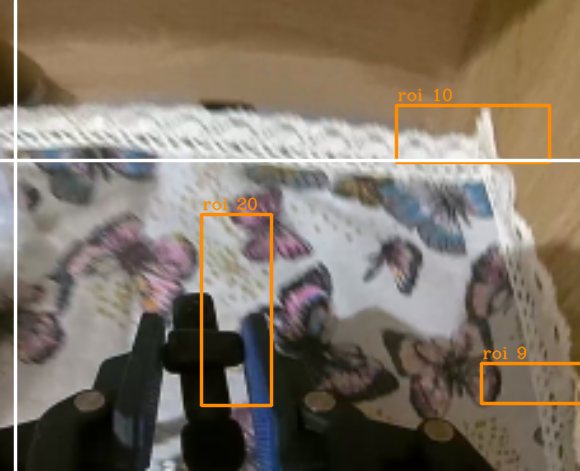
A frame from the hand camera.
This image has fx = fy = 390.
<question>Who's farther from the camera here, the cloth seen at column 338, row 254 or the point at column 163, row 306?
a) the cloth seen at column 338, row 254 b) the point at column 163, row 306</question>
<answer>a</answer>
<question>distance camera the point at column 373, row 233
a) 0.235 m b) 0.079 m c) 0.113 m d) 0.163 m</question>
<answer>a</answer>
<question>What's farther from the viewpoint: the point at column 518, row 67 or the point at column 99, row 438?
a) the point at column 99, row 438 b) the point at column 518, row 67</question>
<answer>b</answer>
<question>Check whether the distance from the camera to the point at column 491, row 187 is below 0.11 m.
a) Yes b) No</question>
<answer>b</answer>
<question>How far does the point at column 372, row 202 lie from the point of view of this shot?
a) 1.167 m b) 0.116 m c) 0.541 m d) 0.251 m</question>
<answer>d</answer>
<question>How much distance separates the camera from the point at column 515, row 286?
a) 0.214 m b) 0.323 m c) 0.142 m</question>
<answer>a</answer>
